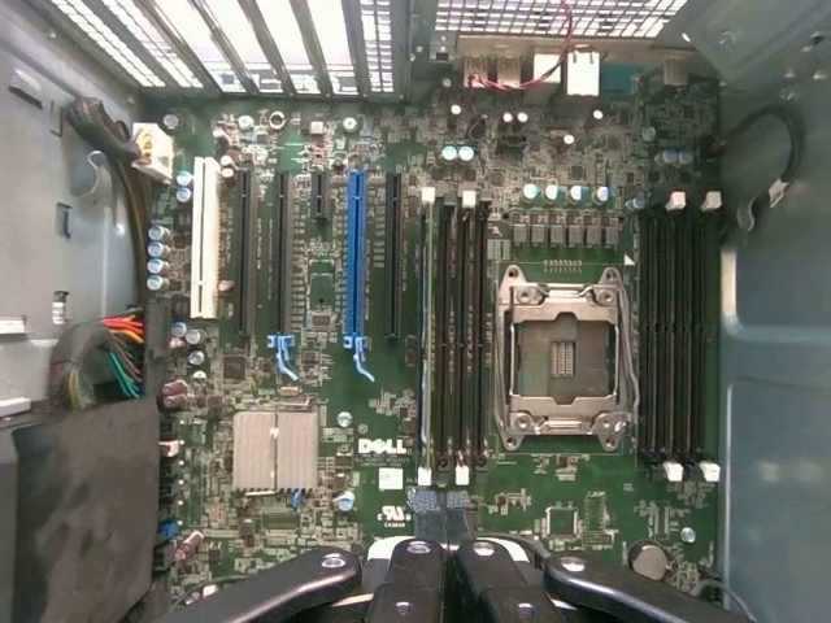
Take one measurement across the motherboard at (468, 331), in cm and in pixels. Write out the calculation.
Physical size ≈ 30.7 cm
Edges: (171, 330), (717, 332)
Size in pixels = sqrt((717 - 171)^2 + (332 - 330)^2) = 546 px
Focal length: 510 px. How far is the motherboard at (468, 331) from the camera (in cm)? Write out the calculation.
Distance = focal length * physical size / size in pixels = 510 * 30.7 / 546 = 28.7 cm
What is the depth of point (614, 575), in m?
0.085
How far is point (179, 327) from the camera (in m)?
0.278
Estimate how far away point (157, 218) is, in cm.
28.6
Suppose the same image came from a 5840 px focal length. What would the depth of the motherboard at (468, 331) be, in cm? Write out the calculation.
Distance = focal length * physical size / size in pixels = 5840 * 30.7 / 546 = 328.4 cm
